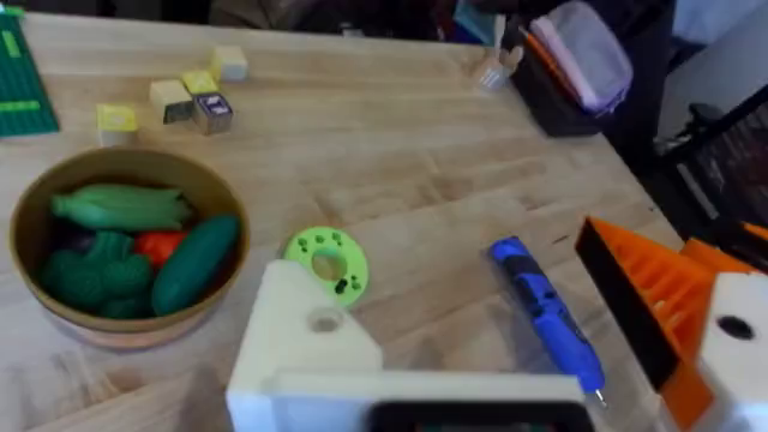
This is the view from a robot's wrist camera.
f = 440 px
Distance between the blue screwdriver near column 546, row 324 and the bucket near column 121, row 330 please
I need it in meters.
0.436

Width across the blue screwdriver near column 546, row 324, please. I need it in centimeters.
4.5

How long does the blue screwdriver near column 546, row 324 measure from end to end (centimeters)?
23.5

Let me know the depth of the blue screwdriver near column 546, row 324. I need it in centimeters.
51.7

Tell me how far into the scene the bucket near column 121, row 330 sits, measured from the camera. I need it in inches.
10.8

